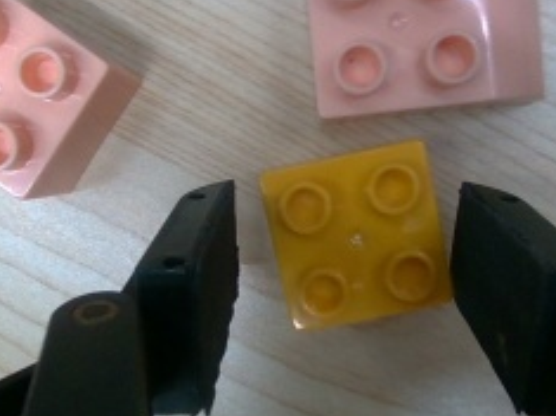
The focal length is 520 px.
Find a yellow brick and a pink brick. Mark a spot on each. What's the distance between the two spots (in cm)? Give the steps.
Yellow brick: pixel (348, 204), depth ≈ 10.3 cm
Pink brick: pixel (422, 5), depth ≈ 9.9 cm
Gap across the image ≈ 4.1 cm
Depth gap = 10.3 − 9.9 = 0.4 cm
Total distance = √(gap across the image² + depth gap²) = √(4.1² + 0.4²) = 4.1 cm
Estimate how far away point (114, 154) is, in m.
0.12
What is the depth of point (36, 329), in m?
0.12
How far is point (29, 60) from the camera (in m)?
0.09
